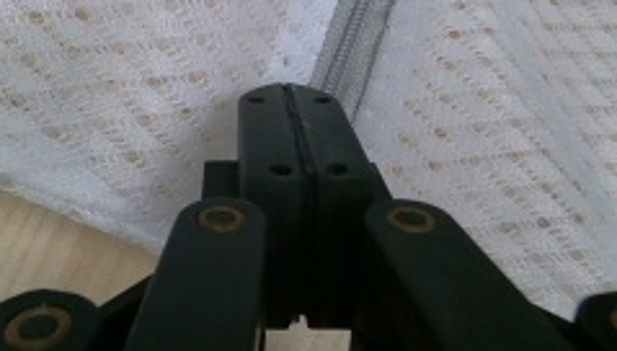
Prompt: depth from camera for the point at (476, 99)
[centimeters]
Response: roughly 11.9 centimeters

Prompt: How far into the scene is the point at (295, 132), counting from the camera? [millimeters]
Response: roughly 79 millimeters

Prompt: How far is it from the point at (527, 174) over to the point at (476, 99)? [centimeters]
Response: roughly 2.0 centimeters

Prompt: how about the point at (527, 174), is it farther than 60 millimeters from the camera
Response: yes

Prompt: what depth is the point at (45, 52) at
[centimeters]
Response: roughly 8.8 centimeters

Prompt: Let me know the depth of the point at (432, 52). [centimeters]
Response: roughly 11.5 centimeters

